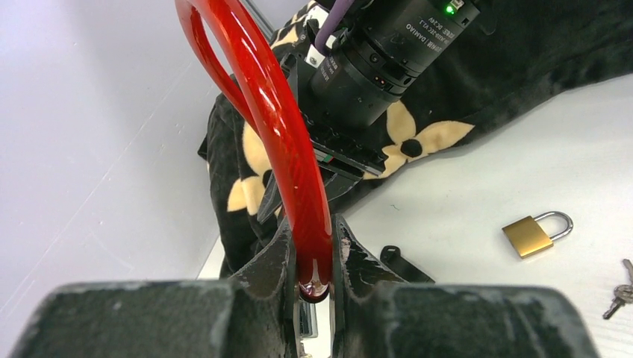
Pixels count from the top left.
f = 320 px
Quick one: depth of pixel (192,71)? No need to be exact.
70 cm.
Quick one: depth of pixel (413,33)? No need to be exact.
18 cm.
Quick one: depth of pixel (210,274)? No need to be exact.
63 cm.
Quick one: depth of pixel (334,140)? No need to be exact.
22 cm.
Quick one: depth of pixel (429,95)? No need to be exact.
41 cm.
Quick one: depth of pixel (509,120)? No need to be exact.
41 cm.
